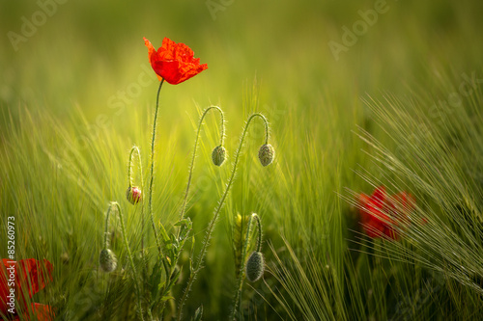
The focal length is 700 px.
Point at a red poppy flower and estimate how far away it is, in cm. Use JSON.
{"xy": [174, 61], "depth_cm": 52.1}
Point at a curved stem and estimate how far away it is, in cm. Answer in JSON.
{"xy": [216, 213], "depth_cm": 53.6}
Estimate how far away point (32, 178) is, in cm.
56.6
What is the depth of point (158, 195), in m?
0.571
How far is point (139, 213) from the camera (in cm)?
55.7
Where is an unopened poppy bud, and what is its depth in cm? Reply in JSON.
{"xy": [255, 266], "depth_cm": 52.3}
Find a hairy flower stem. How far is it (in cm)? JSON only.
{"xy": [153, 171], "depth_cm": 52.2}
